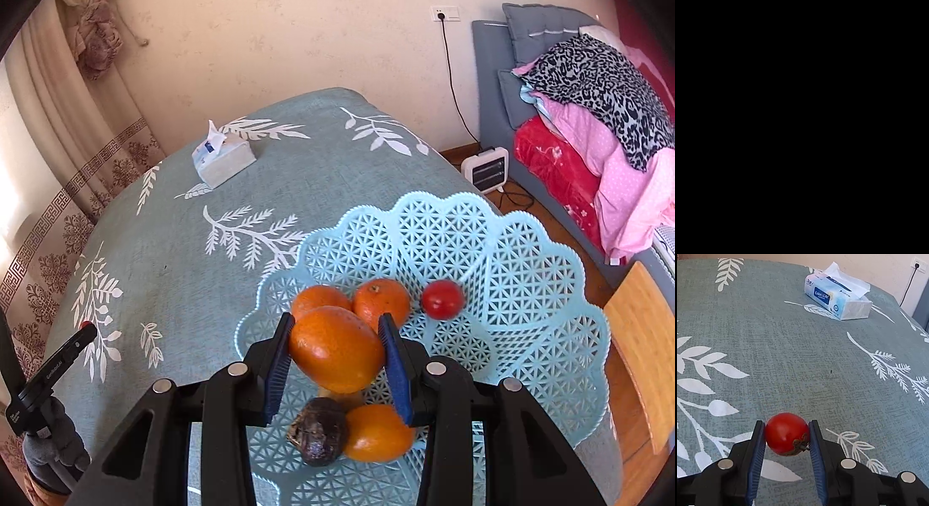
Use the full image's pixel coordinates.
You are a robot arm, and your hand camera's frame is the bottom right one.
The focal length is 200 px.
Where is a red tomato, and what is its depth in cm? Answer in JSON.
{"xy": [786, 433], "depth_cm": 10.9}
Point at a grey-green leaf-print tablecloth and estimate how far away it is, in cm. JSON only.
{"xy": [692, 356], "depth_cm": 22.0}
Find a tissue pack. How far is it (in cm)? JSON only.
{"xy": [837, 296], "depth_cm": 34.1}
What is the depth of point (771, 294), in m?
0.377
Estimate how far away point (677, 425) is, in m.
0.157
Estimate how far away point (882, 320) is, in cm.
41.4
